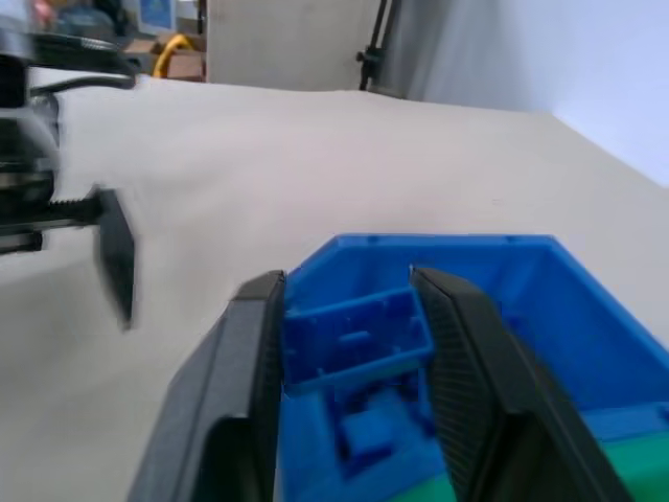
Q1. Say the depth of the blue block near <356, 338>. Report lengths in cm. Return JSON.
A1. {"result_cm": 8.9}

Q2. Say the depth of the point at <20, 186>. Report lengths in cm. Return JSON.
A2. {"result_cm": 18.5}

Q3. Say the depth of the point at <419, 366>. Report lengths in cm. Return JSON.
A3. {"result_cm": 8.5}

Q4. Say the depth of the point at <474, 334>. Report lengths in cm. Return JSON.
A4. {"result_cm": 6.8}

Q5. Say the depth of the point at <46, 215>. Report lengths in cm. Return JSON.
A5. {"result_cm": 19.7}

Q6. Say the depth of the point at <420, 278>. Report lengths in cm. Return JSON.
A6. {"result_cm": 9.2}

